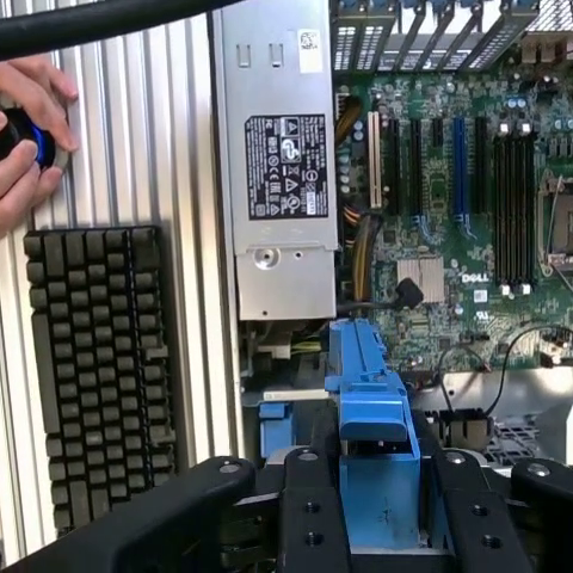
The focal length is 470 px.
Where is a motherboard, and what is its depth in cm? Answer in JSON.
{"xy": [513, 204], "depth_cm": 45.1}
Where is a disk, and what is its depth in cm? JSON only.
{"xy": [370, 395], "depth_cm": 12.9}
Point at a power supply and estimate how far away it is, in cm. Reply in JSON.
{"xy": [285, 156], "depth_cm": 29.5}
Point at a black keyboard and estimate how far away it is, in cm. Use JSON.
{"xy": [103, 370], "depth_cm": 43.8}
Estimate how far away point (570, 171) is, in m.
0.452
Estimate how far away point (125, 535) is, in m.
0.079
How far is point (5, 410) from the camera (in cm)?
47.4
